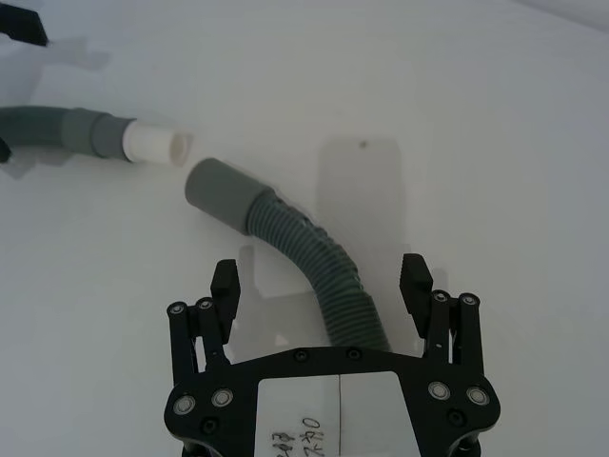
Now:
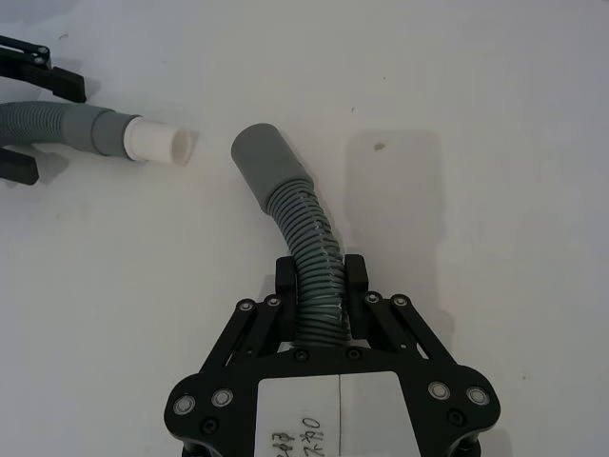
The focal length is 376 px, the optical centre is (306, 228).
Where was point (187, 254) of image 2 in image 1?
[189, 248]
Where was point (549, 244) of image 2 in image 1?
[505, 229]
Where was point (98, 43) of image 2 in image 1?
[86, 48]
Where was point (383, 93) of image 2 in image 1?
[362, 101]
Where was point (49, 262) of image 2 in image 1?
[51, 259]
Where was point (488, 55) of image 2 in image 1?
[451, 68]
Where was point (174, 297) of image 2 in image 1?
[178, 287]
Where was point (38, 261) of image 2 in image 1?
[40, 259]
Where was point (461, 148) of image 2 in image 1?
[431, 149]
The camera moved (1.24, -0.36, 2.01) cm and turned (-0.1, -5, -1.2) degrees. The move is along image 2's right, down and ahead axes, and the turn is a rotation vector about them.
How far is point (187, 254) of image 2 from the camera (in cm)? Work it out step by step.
Match in image 1: (189, 248)
Lens distortion: small
Without the rotation = (189, 248) rotated by (0.1, 5, 1.2) degrees = (224, 245)
Parallax in x = 224 - 187 = 37 px
Pixels from centre = 224 - 306 = -82 px
Depth = (focal length * move right - pixels from centre * move ahead) / parallax = (376 * 1.24 - (-82) * 2.01) / 37 = (466.24 - (-164.82)) / 37 = 631.06 / 37 = 17.1 cm
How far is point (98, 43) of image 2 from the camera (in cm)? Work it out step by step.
Match in image 1: (86, 48)
Lens distortion: small
Without the rotation = (86, 48) rotated by (0.1, 5, 1.2) degrees = (131, 51)
Parallax in x = 131 - 98 = 33 px
Pixels from centre = 131 - 306 = -175 px
Depth = (focal length * move right - pixels from centre * move ahead) / parallax = (376 * 1.24 - (-175) * 2.01) / 33 = (466.24 - (-351.75)) / 33 = 817.99 / 33 = 24.8 cm
